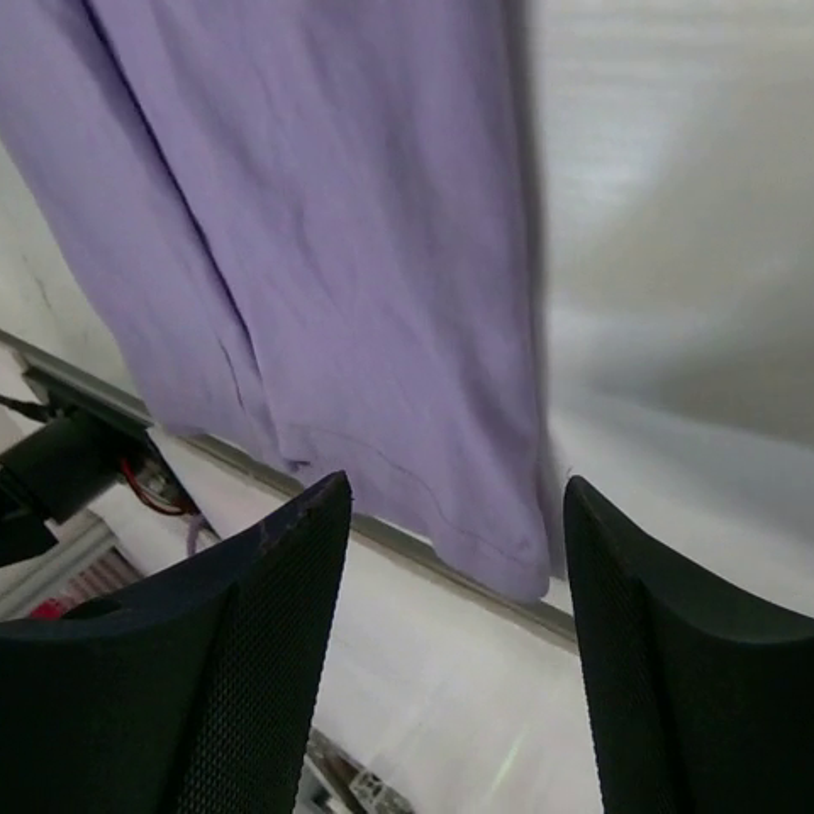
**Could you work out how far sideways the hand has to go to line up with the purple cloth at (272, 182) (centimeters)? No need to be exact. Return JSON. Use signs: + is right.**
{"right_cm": -5}

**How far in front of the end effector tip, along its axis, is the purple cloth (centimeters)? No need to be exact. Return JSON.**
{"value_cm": 9}

